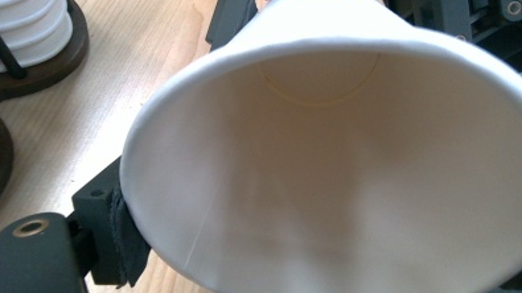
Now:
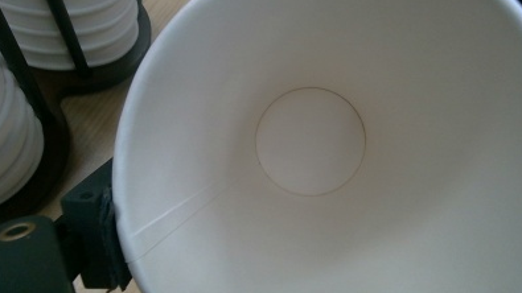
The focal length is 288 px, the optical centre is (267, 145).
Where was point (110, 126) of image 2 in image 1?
[57, 125]
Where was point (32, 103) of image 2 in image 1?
out of view
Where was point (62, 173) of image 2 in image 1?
[10, 179]
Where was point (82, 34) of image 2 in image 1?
[6, 30]
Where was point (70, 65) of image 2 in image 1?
[0, 67]
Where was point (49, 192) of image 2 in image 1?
out of view
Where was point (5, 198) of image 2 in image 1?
out of view
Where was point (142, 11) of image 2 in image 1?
[72, 4]
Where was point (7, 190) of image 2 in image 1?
out of view
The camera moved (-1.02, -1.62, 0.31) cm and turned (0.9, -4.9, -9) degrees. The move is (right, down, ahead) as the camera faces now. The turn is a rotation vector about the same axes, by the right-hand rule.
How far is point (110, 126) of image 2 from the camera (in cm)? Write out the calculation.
Match in image 1: (57, 125)
Lens distortion: small
Corrected for the turn = (57, 125) rotated by (-0.9, 4.9, 9) degrees = (98, 102)
Parallax in y = 102 - 126 = -24 px
Pixels from centre = 102 - 145 = -43 px
Depth = (focal length * move down - pixels from centre * move ahead) / parallax = (288 * (-1.62) - (-43) * 0.31) / (-24) = (-466.56 - (-13.33)) / (-24) = -453.23 / (-24) = 18.9 cm
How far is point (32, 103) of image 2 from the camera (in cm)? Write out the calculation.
Match in image 1: out of view, so can't triangulate
Depth ~ 14.3 cm
